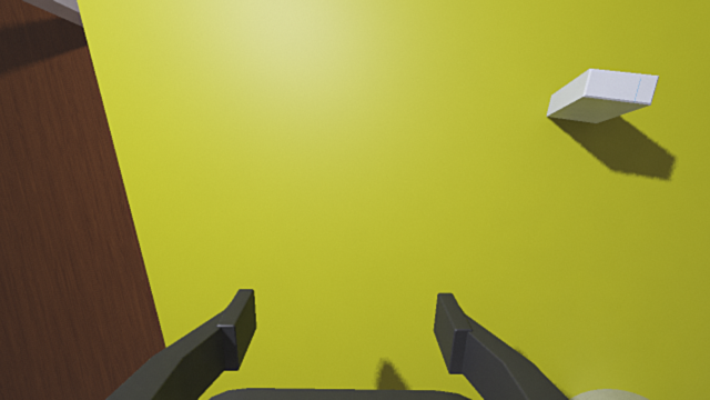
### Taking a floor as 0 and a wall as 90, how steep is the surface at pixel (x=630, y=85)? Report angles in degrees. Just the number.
0

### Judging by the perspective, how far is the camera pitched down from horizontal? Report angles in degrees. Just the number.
76

